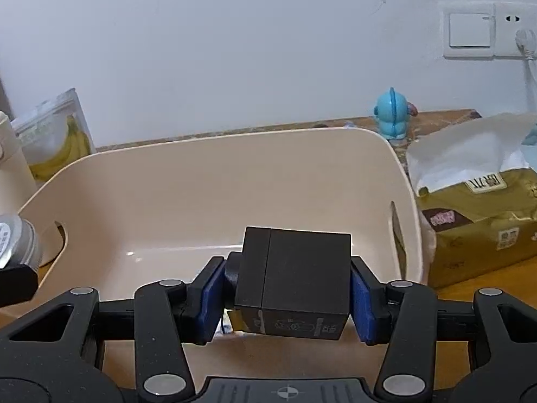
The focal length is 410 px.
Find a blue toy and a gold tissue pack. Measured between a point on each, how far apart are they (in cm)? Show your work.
Blue toy: pixel (391, 114), depth ≈ 52.2 cm
Gold tissue pack: pixel (488, 220), depth ≈ 28.5 cm
Difference in the image plane ≈ 11.5 cm
Depth difference = 52.2 - 28.5 = 23.7 cm
Distance = sqrt(difference in the image plane^2 + depth difference^2) = sqrt(11.5^2 + 23.7^2) = 26.3 cm
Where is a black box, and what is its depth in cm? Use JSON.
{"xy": [293, 283], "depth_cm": 12.1}
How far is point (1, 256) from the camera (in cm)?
16.6
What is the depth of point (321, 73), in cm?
59.6
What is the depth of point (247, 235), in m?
0.132
